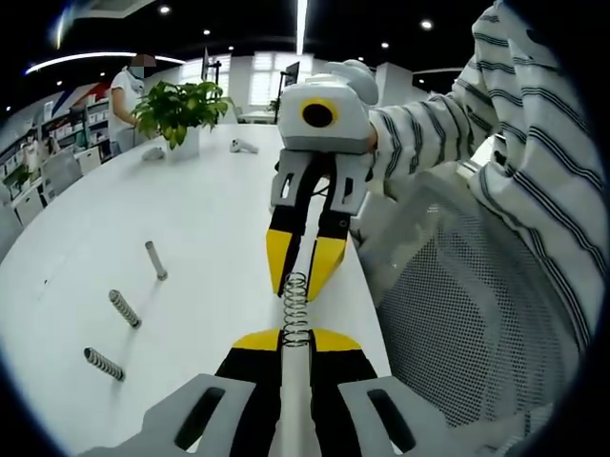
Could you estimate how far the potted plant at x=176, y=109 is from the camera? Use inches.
Depth: 18.6 in.
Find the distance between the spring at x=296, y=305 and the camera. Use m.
About 0.133 m.
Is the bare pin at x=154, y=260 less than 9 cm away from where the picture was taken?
No.
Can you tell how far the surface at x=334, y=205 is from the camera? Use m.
Depth: 0.152 m.
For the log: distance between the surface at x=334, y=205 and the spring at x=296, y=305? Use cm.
7.9 cm
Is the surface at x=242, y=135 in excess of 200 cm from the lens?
No.
